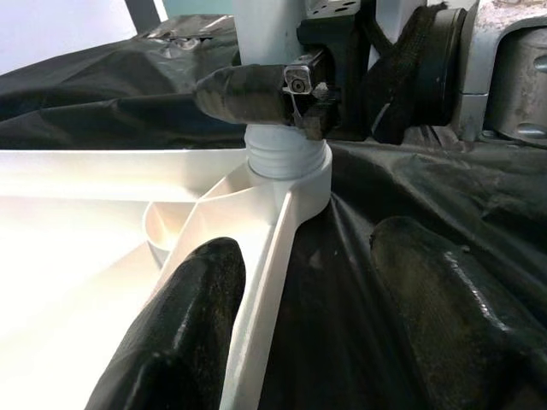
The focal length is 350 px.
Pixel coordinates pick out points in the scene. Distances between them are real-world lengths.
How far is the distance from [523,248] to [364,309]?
0.095m

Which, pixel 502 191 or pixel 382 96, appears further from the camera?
pixel 502 191

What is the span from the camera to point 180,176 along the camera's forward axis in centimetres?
23.7

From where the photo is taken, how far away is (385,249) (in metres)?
0.095

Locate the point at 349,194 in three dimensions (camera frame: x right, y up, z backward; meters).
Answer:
(0.048, 0.007, -0.234)

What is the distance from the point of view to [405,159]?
251 mm

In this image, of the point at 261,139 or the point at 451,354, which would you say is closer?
the point at 451,354

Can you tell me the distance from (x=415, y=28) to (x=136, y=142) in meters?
0.259

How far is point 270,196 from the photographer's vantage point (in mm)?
204

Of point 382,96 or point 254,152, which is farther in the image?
point 254,152

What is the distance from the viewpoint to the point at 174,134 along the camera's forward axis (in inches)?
12.14

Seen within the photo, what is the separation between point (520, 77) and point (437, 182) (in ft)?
0.420

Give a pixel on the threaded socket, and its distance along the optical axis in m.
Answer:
(311, 193), 0.208 m

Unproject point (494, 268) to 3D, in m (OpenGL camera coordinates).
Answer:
(0.113, -0.033, -0.182)

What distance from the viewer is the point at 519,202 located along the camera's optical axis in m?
0.213

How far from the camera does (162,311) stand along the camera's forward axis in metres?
0.064

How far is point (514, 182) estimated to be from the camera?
225mm

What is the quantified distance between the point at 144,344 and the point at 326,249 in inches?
6.13
